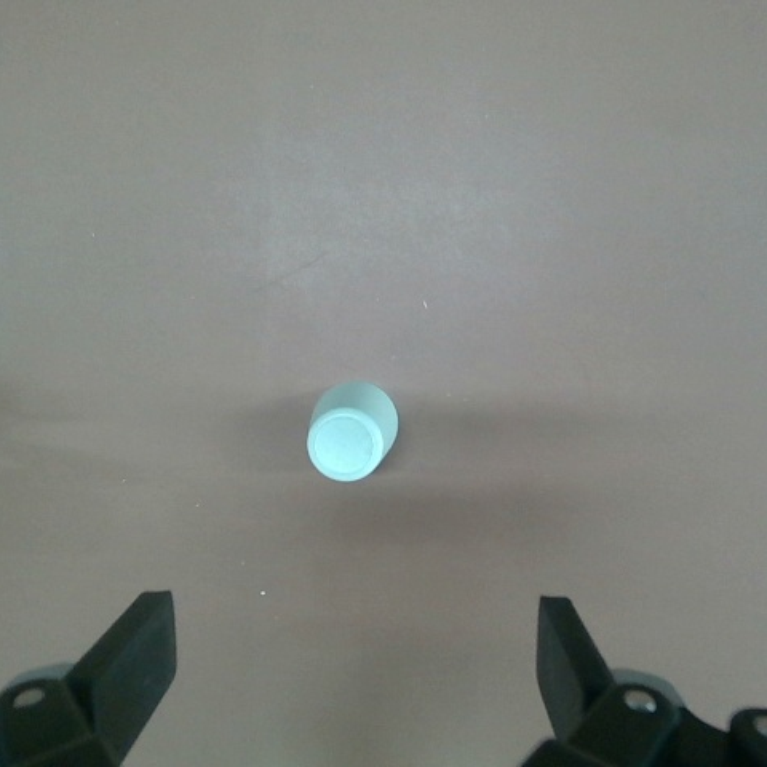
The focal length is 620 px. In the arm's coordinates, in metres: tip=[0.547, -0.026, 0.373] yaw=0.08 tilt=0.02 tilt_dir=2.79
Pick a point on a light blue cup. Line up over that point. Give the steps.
Light blue cup: at (355, 422)
Where the gripper would land: (394, 411)
Gap right in the picture ≈ -0.028 m
Gap up in the picture ≈ 0.002 m
Picture right, in the arm's axes = (cos(yaw), sin(yaw)) = (cos(0.08), sin(0.08)) = (0.997, 0.080)
Picture up, in the arm's axes = (-sin(yaw), cos(yaw)) = (-0.080, 0.997)
Move = gap right * picture right + gap up * picture up = -0.028 * (0.997, 0.080) + 0.002 * (-0.080, 0.997) = (-0.028, 0.000) m
Goal = tip + move = (0.547, -0.026) + (-0.028, 0.000) = (0.519, -0.026) m
Distance to move = sqrt((-0.028)^2 + 0.000^2) = 0.028 m
Lined up already (within 0.02 m)? 0.028 >= 0.02, so no
